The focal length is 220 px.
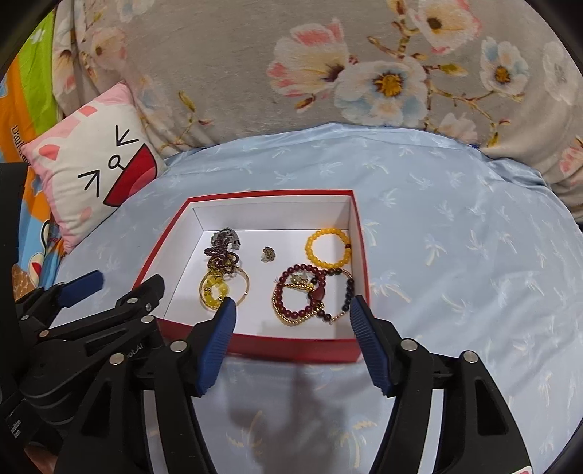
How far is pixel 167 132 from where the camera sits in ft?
1.741

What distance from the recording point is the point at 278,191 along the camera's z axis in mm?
289

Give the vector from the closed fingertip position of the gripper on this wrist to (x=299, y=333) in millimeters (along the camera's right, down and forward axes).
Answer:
(6, 53, 86)

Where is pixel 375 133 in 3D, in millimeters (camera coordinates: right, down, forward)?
(198, -267, 468)

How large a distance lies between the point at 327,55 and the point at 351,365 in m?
0.528

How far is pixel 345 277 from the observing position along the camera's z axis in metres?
0.257

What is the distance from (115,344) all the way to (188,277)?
22.0cm

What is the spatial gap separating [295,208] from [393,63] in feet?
1.300

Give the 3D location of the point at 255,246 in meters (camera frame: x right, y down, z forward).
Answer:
(-0.051, 0.002, 0.306)

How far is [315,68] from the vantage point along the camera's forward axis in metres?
0.372

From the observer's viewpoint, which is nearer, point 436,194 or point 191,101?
point 436,194

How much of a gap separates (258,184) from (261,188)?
0.047ft

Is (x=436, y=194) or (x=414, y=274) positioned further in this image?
(x=436, y=194)

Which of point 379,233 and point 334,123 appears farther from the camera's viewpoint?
point 334,123

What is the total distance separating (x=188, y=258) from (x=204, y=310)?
3.75 inches

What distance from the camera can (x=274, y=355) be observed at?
18.7 centimetres

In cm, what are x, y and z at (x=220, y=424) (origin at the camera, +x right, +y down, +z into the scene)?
(-6.7, 16.7, 15.3)

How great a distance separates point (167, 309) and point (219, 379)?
118 millimetres

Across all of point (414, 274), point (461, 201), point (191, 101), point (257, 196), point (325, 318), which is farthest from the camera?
point (191, 101)

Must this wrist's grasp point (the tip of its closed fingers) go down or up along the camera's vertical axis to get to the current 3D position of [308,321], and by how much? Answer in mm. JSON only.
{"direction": "down", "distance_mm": 42}

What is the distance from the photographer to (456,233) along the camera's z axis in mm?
281

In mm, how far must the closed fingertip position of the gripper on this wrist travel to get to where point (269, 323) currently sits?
111

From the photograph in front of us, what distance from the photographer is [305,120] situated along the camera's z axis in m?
0.494

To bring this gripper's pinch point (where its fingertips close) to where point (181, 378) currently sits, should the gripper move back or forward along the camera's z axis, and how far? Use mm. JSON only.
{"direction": "back", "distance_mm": 72}

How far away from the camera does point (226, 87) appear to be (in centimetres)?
42.0

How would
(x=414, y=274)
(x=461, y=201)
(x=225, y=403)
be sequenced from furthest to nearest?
(x=461, y=201) > (x=414, y=274) > (x=225, y=403)

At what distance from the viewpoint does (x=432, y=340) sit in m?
0.185
